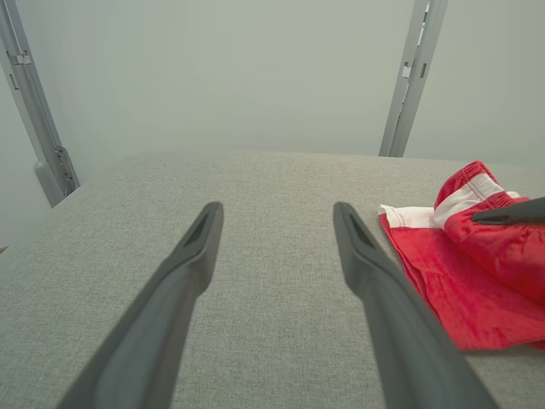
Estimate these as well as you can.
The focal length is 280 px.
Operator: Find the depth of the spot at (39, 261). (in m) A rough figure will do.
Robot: about 0.27 m
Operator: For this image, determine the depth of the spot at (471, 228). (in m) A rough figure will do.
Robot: about 0.24 m
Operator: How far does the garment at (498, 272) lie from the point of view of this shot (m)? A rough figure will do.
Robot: about 0.23 m
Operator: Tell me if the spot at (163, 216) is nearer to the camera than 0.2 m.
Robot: no
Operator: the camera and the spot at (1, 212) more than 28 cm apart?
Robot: yes
